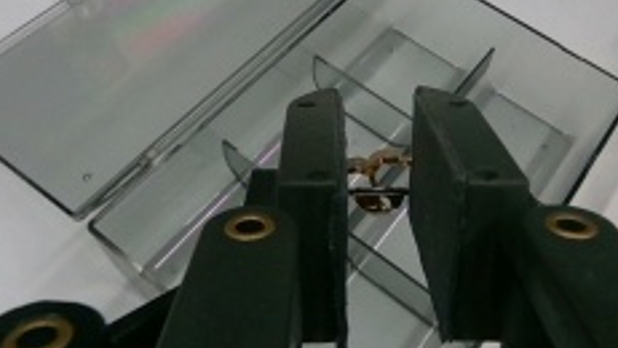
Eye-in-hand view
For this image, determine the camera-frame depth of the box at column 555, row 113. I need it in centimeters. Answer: ~27 cm
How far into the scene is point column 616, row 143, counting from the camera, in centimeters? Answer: ~27 cm
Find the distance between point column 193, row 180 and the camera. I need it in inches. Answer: ~9 in
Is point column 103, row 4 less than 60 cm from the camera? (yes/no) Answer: yes
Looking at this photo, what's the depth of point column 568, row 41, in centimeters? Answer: ~30 cm
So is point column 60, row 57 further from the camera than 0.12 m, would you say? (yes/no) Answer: yes
